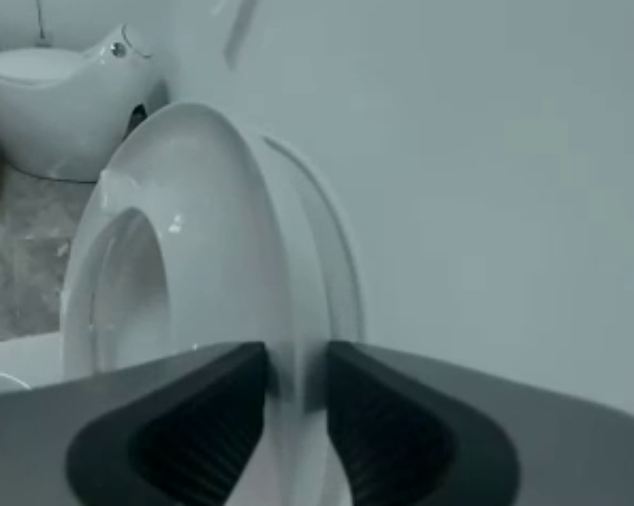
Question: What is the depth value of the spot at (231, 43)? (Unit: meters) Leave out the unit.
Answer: 0.716

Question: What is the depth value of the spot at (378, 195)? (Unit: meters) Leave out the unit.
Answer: 0.444

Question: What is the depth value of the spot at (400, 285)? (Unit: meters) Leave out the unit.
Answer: 0.441

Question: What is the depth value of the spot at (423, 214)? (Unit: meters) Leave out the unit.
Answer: 0.398

